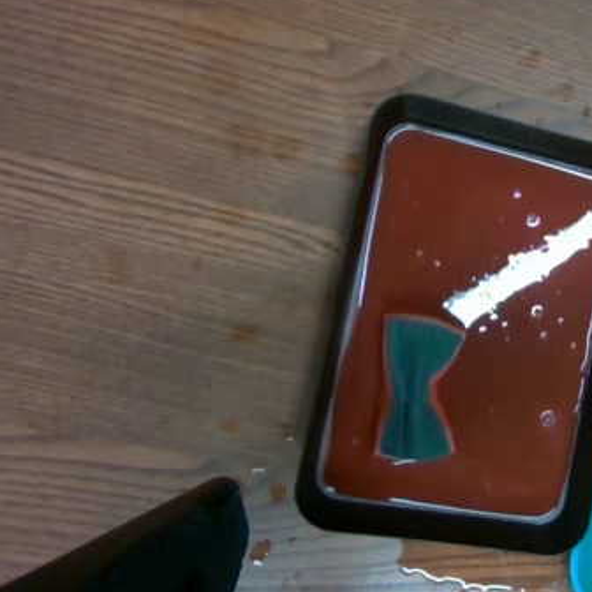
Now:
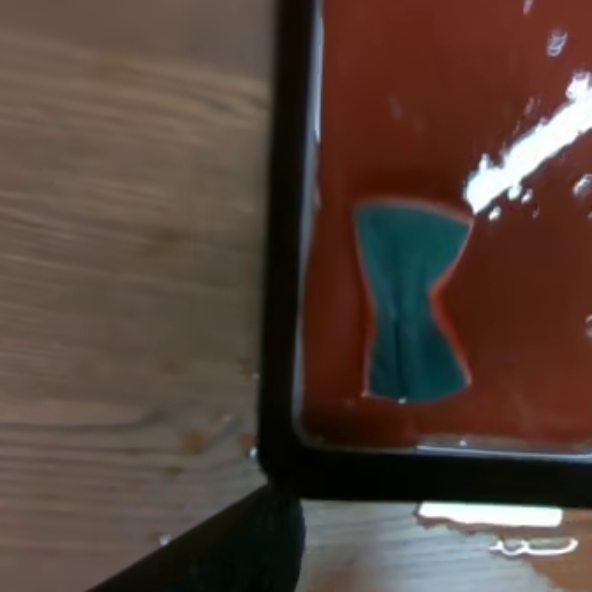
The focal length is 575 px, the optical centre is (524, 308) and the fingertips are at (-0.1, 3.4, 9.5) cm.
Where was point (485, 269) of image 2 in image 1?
[470, 369]
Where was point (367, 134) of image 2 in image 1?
[398, 269]
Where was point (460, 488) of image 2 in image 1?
[438, 533]
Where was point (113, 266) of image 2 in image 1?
[204, 349]
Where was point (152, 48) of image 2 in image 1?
[261, 204]
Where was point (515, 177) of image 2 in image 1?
[494, 304]
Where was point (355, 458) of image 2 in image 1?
[360, 505]
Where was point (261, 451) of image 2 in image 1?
[294, 493]
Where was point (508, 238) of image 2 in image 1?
[487, 348]
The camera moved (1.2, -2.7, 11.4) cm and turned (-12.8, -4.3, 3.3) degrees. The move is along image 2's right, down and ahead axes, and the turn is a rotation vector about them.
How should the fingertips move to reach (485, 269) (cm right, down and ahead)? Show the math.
Match in image 1: (470, 369)
Lens distortion: small
Corrected for the turn = (470, 369) rotated by (12.8, 4.3, -3.3) degrees = (513, 242)
Parallax in x = 513 - 485 = 28 px
Pixels from centre = 513 - 524 = -11 px
Depth = (focal length * move right - pixels from centre * move ahead) / parallax = (575 * 1.2 - (-11) * 11.4) / 28 = (690 - (-125.4)) / 28 = 815.4 / 28 = 29.1 cm
Right of the camera = (x - centre x) * depth / focal length = (485 - 524) * 29.1 / 575 = -2.0 cm
Down from the camera = (y - centre y) * depth / focal length = (269 - 308) * 29.1 / 575 = -2.0 cm
Offset = (right, down, depth) - fingertips = (-2.0, -2.0, 29.1) - (-0.1, 3.4, 9.5) = (-1.9, -5.4, 19.6) cm
If I closed now, would that point be between the fingertips? no
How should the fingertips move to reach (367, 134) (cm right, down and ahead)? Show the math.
Match in image 1: (398, 269)
Lens distortion: small
Corrected for the turn = (398, 269) rotated by (12.8, 4.3, -3.3) degrees = (433, 144)
Parallax in x = 433 - 367 = 66 px
Pixels from centre = 433 - 524 = -91 px
Depth = (focal length * move right - pixels from centre * move ahead) / parallax = (575 * 1.2 - (-91) * 11.4) / 66 = (690 - (-1037.4)) / 66 = 1727.4 / 66 = 26.2 cm
Right of the camera = (x - centre x) * depth / focal length = (367 - 524) * 26.2 / 575 = -7.2 cm
Down from the camera = (y - centre y) * depth / focal length = (134 - 308) * 26.2 / 575 = -7.9 cm
Offset = (right, down, depth) - fingertips = (-7.2, -7.9, 26.2) - (-0.1, 3.4, 9.5) = (-7.1, -11.3, 16.7) cm
If I closed now, would that point be between the fingertips? no
